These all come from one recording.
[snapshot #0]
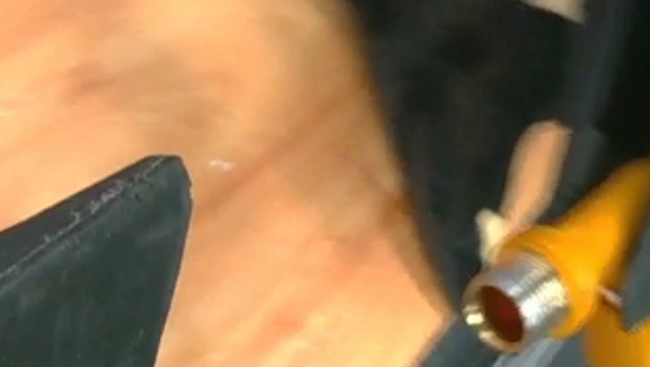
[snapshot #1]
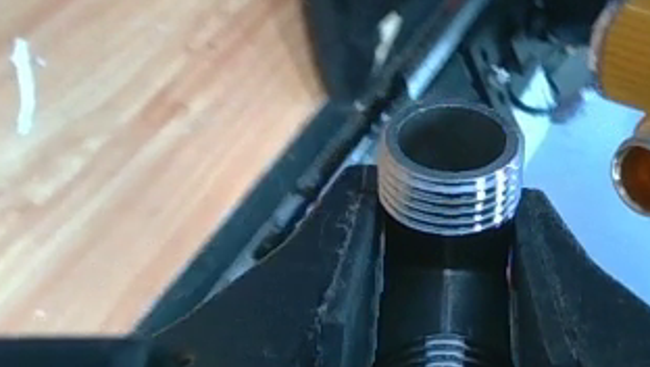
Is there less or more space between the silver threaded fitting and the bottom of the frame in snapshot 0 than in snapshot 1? Less
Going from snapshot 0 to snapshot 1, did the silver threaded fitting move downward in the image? No
